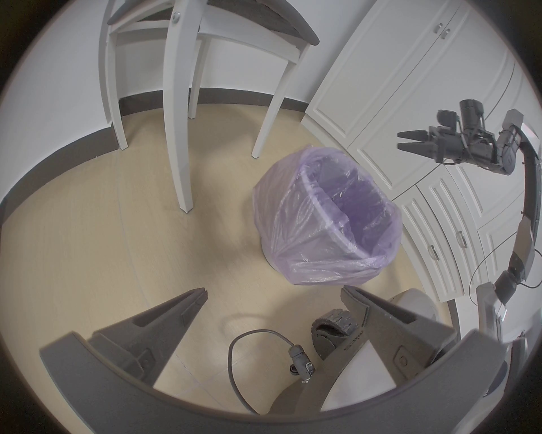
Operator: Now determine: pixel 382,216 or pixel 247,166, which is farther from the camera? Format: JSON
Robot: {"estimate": "pixel 247,166"}
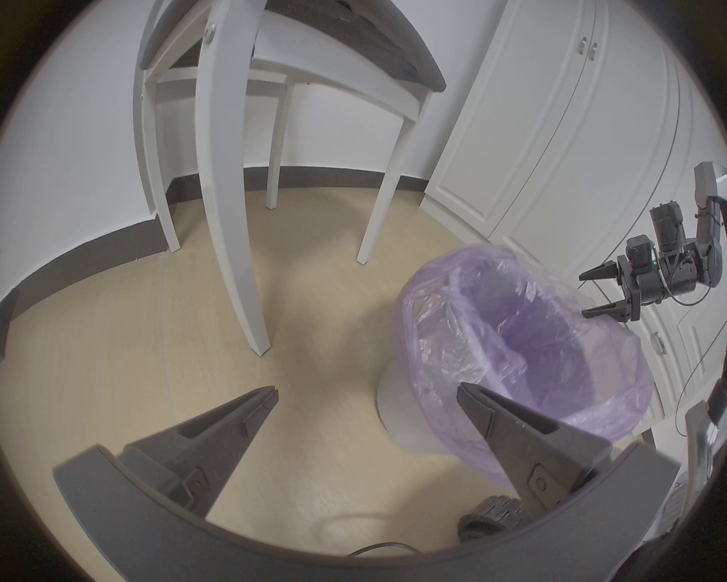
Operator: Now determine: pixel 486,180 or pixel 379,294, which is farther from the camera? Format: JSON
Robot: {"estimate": "pixel 486,180"}
